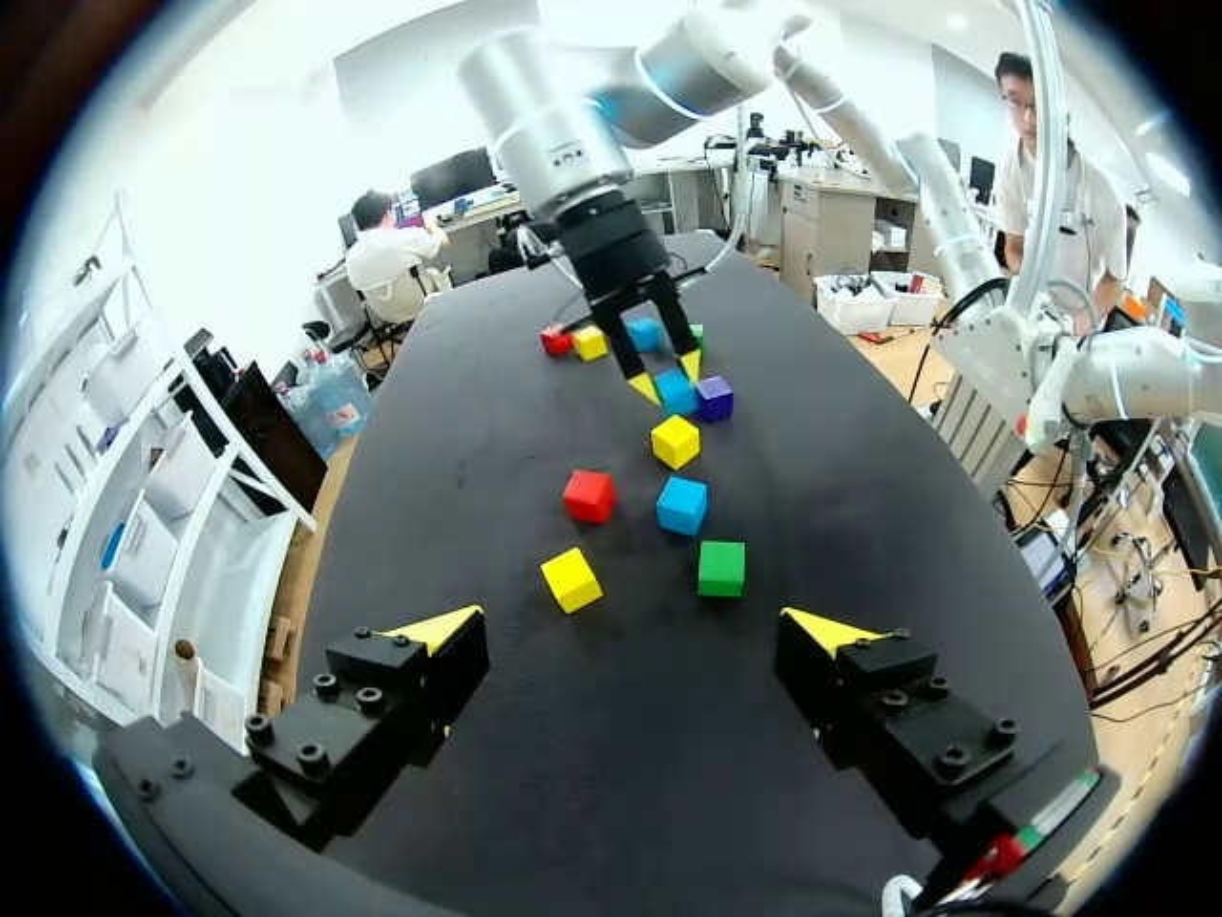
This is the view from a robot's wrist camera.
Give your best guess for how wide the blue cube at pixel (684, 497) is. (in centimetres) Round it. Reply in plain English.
The blue cube at pixel (684, 497): about 4 centimeters.
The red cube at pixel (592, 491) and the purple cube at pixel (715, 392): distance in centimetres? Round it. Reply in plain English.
16 centimeters or so.
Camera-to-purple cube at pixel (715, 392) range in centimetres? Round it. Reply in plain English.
Estimated at 38 centimeters.
